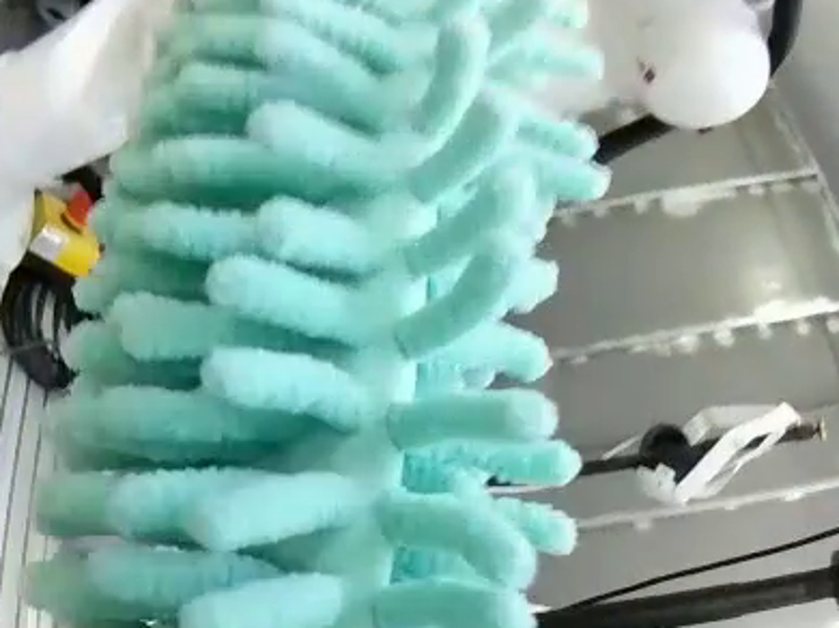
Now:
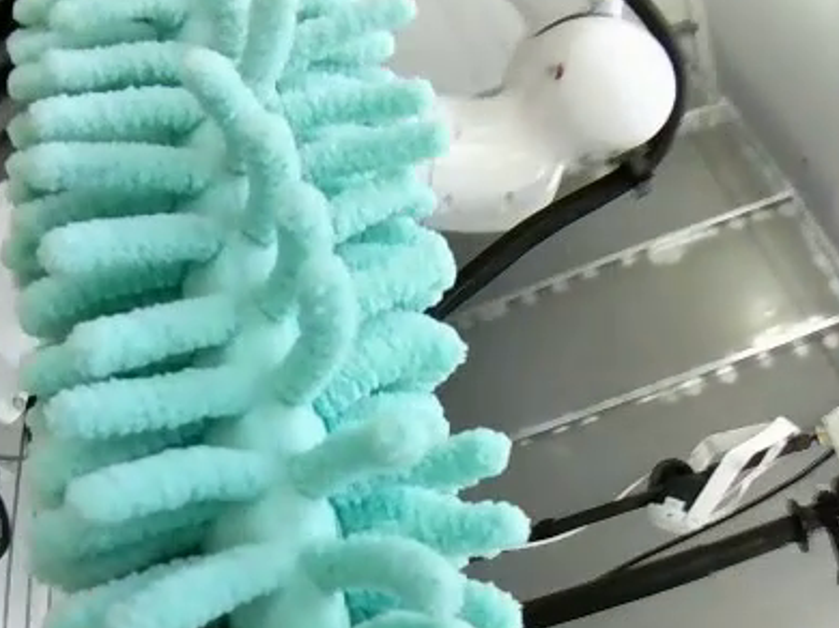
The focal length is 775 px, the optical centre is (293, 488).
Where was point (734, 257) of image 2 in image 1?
[749, 222]
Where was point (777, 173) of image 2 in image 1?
[805, 149]
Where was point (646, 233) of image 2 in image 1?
[663, 182]
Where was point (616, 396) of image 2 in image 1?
[608, 341]
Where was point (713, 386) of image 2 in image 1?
[708, 347]
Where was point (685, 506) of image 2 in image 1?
[676, 477]
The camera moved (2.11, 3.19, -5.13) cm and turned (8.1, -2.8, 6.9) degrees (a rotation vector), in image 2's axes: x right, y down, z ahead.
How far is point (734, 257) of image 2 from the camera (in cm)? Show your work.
In image 1: (749, 222)
Lens distortion: too large to triangulate
Depth by eye ≈ 206.5 cm
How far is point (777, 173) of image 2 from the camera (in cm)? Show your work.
In image 1: (805, 149)
Lens distortion: too large to triangulate
Depth by eye ≈ 204.9 cm
